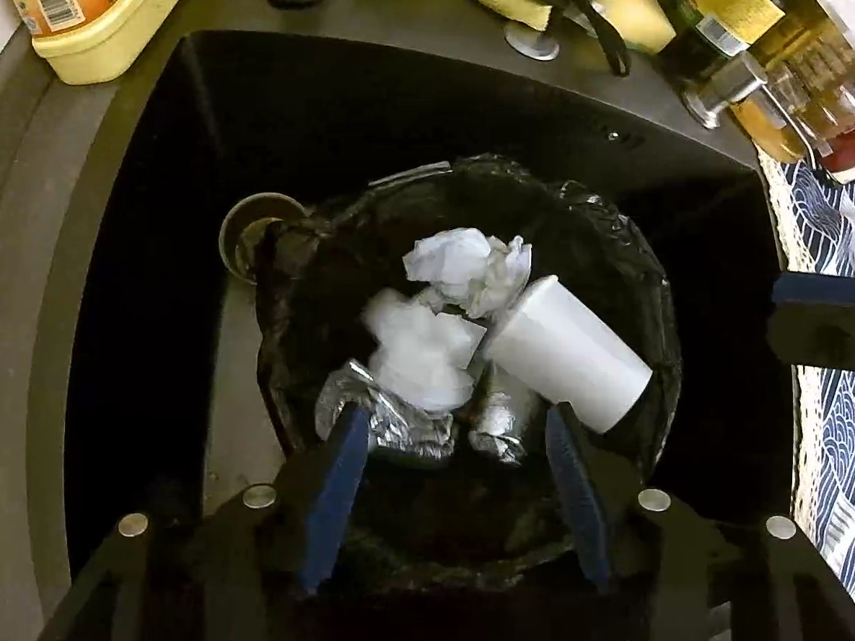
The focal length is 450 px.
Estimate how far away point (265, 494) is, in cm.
7.8
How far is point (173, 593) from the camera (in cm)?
5.4
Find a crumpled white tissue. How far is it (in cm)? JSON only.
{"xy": [423, 348], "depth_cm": 28.6}
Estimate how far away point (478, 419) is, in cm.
29.4
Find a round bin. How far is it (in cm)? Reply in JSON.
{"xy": [646, 283], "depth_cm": 26.9}
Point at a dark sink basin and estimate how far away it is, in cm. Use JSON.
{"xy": [127, 254], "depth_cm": 16.9}
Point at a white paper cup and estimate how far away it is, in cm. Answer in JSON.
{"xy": [567, 363], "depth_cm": 26.0}
